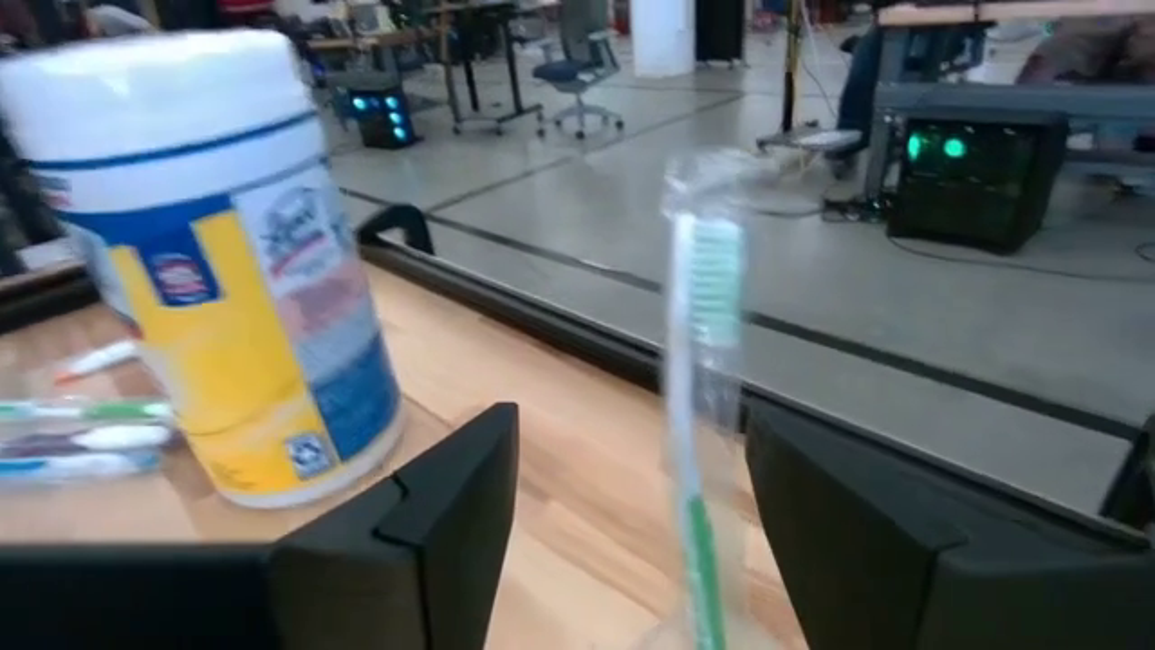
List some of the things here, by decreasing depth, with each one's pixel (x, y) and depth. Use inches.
- wooden desk: [414, 35], 192.3 in
- black computer tower: [383, 116], 187.8 in
- gray office chair: [589, 60], 171.2 in
- black computer tower: [982, 179], 91.9 in
- wooden desk: [592, 562], 10.1 in
- yellow blue wipes canister: [188, 172], 8.5 in

